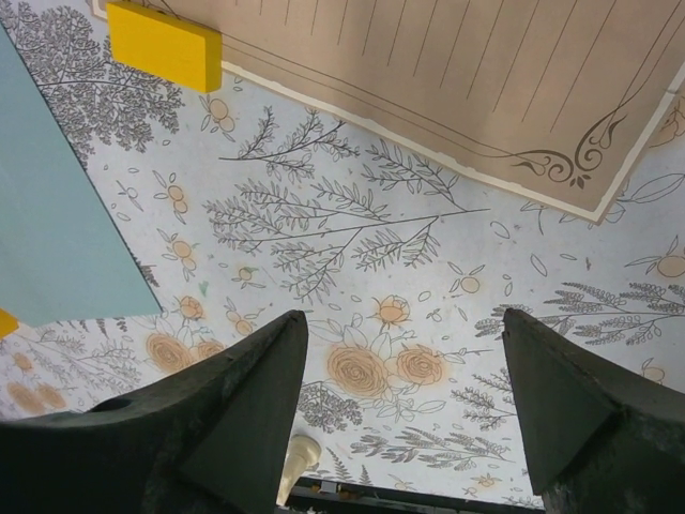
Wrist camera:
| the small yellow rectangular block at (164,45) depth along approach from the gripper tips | 121 mm |
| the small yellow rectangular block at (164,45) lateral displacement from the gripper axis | left: 106 mm |
